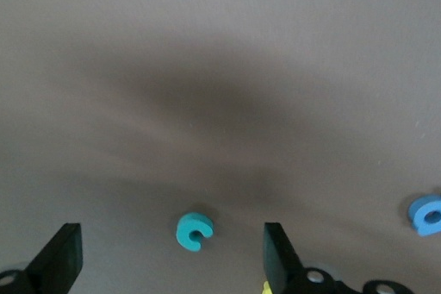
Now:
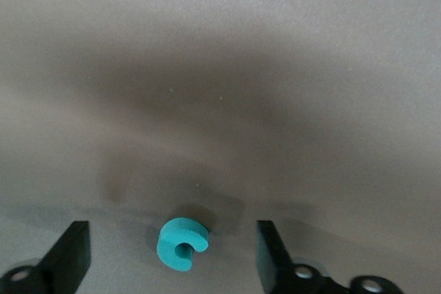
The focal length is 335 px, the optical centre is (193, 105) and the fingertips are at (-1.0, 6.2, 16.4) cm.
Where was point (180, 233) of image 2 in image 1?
[192, 223]
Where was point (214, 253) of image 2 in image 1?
[219, 236]
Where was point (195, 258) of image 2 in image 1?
[203, 241]
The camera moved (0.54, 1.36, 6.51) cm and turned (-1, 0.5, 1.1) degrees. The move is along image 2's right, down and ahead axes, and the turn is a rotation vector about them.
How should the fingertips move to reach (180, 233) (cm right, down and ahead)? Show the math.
In image 1: (192, 223)
Lens distortion: small
Corrected for the turn = (192, 223) rotated by (1, -0.5, -1.1) degrees = (191, 216)
Disparity in y = 216 - 233 = -17 px
Pixels from centre = 216 - 105 = 111 px
Depth = (focal length × move down - pixels from centre × move ahead) / disparity = (335 × 1.36 - 111 × 6.51) / (-17) = (455.6 - 722.61) / (-17) = -267.01 / (-17) = 15.7 cm
Right of the camera = (x - centre x) × depth / focal length = (180 - 193) × 15.7 / 335 = -0.6 cm
Down from the camera = (y - centre y) × depth / focal length = (233 - 105) × 15.7 / 335 = 6.0 cm
From the fingertips = (right, down, depth) - fingertips = (-0.6, 6.0, 15.7) - (-1.0, 6.2, 16.4) = (0.4, -0.2, -0.7) cm
Between the fingers? yes
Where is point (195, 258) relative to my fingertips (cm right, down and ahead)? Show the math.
In image 1: (203, 241)
Lens distortion: small
Corrected for the turn = (203, 241) rotated by (1, -0.5, -1.1) degrees = (203, 234)
Disparity in y = 234 - 258 = -24 px
Pixels from centre = 234 - 105 = 129 px
Depth = (focal length × move down - pixels from centre × move ahead) / disparity = (335 × 1.36 - 129 × 6.51) / (-24) = (455.6 - 839.79) / (-24) = -384.19 / (-24) = 16.0 cm
Right of the camera = (x - centre x) × depth / focal length = (195 - 193) × 16.0 / 335 = 0.1 cm
Down from the camera = (y - centre y) × depth / focal length = (258 - 105) × 16.0 / 335 = 7.3 cm
From the fingertips = (right, down, depth) - fingertips = (0.1, 7.3, 16.0) - (-1.0, 6.2, 16.4) = (1.1, 1.1, -0.4) cm
Between the fingers? maybe
